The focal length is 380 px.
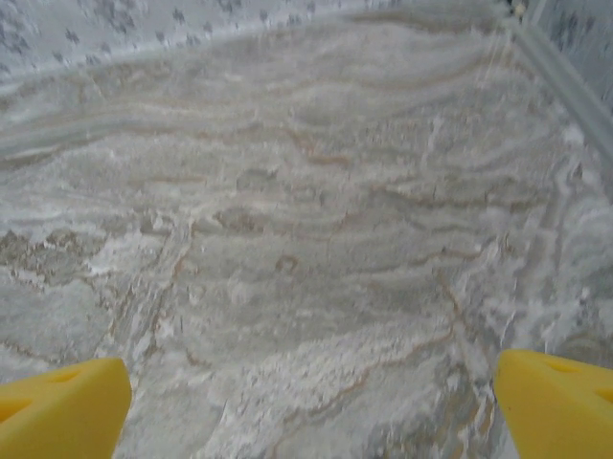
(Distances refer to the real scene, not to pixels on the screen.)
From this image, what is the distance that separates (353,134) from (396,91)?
0.194ft

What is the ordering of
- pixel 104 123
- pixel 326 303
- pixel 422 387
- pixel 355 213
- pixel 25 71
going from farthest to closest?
pixel 25 71, pixel 104 123, pixel 355 213, pixel 326 303, pixel 422 387

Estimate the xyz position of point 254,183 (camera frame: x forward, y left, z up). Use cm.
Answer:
(28.1, 4.1, 3.4)

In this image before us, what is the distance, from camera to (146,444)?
202 mm

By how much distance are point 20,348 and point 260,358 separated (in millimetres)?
157

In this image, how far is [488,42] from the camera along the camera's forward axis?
1.090 feet

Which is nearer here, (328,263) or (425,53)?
(328,263)

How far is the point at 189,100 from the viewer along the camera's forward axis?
0.34 m

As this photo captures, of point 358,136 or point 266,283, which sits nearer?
point 266,283

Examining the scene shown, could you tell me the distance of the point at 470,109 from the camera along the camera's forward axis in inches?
11.60

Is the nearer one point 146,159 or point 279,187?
point 279,187

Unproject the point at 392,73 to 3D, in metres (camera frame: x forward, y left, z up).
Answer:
(0.325, -0.073, 0.136)

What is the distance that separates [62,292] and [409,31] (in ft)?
1.20

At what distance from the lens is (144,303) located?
0.24 metres

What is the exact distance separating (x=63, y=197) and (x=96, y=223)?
0.144ft

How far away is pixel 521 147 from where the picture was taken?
27.1 cm

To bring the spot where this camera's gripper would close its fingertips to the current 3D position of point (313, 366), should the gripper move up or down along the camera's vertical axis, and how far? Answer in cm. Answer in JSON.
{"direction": "down", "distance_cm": 4.3}

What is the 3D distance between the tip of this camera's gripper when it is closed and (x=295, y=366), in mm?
127

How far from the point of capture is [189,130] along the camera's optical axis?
0.32 meters

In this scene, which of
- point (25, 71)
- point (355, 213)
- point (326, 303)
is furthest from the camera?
point (25, 71)

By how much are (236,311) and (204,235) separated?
0.204ft

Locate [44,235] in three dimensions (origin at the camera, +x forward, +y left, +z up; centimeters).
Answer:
(27.8, 19.8, -0.5)

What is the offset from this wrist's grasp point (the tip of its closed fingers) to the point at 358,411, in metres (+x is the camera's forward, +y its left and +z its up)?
(0.104, -0.026, -0.062)

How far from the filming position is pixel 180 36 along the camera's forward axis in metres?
0.36

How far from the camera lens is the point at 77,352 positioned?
9.11 inches

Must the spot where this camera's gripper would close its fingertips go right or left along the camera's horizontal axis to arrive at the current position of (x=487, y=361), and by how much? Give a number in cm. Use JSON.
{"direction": "right", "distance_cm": 9.7}

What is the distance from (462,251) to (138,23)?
34.9cm
